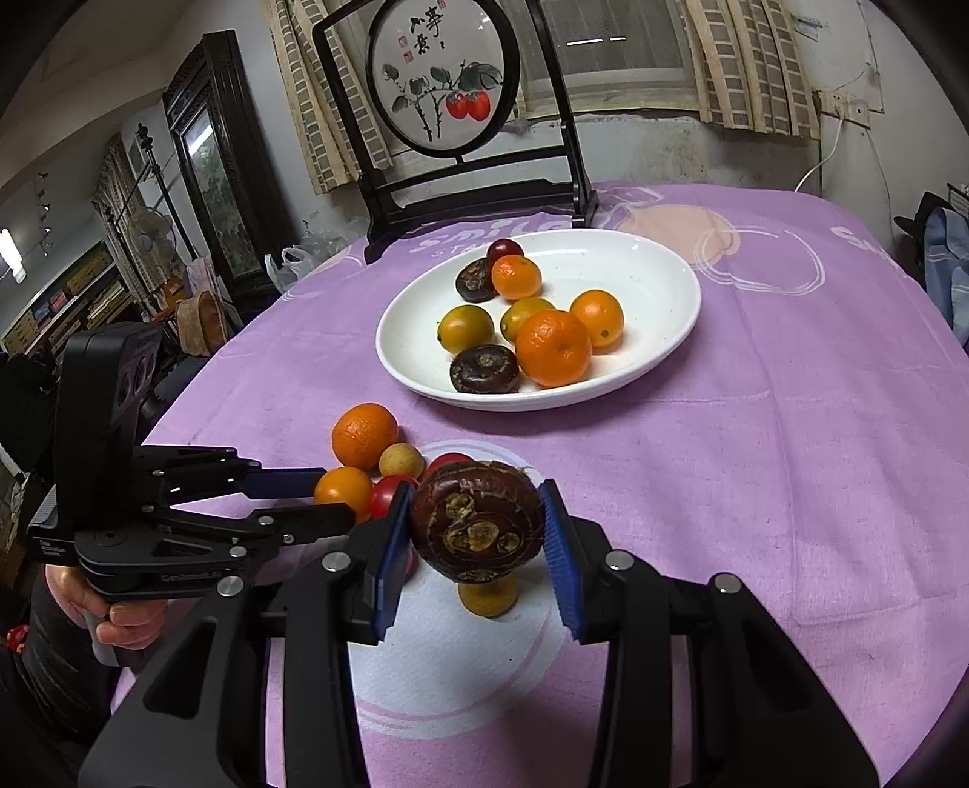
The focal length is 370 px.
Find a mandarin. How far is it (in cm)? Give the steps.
Location: (553, 346)
Edges: (517, 357), (589, 339)
Size in the image = sqrt((589 - 517)**2 + (357 - 339)**2) = 74 px
Physical size ~ 4.4 cm
Depth = focal length * physical size / size in the image = 370 * 4.4 / 74 = 22.0 cm
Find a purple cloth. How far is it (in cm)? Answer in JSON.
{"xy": [795, 453], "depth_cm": 14.5}
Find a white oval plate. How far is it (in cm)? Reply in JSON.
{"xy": [658, 291], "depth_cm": 27.2}
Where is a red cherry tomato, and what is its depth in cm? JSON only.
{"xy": [378, 496], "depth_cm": 18.2}
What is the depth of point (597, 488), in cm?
17.7
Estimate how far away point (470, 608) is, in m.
0.14
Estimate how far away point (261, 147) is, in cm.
113.9
